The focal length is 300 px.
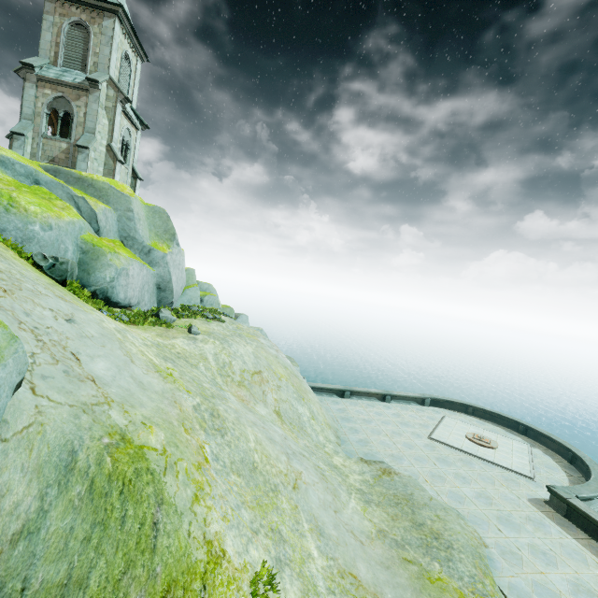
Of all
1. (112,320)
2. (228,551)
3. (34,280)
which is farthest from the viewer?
(112,320)

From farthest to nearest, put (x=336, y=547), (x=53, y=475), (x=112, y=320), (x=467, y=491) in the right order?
(x=467, y=491)
(x=112, y=320)
(x=336, y=547)
(x=53, y=475)

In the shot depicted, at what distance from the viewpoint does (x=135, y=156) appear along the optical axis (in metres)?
27.2

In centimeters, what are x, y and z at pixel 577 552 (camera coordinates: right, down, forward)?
(1110, 1010, 1190)

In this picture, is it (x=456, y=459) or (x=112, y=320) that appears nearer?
(x=112, y=320)

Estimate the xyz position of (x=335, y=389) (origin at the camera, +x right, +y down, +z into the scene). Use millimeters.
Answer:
(3078, 7520, 24938)

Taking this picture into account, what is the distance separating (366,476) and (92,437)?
12712 mm

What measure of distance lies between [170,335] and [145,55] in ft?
91.7

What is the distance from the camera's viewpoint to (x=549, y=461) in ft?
63.9

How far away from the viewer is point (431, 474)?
1584 centimetres

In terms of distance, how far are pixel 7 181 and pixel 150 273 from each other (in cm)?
733

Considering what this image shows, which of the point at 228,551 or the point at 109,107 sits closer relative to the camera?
the point at 228,551

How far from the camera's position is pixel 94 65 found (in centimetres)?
2256

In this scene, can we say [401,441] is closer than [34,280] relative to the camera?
No

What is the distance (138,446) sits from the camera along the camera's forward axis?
19.4 ft

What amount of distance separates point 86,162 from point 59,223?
12.3 m

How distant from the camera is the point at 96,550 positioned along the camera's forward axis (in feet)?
16.0

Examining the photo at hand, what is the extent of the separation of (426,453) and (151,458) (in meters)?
17.1

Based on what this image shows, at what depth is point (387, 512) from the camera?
11781mm

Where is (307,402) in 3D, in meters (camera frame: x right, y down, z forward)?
(0.54, 6.30, 18.23)

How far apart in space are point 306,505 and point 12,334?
9.34 m

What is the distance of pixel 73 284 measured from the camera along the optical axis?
10.5m

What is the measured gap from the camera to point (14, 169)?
13602mm
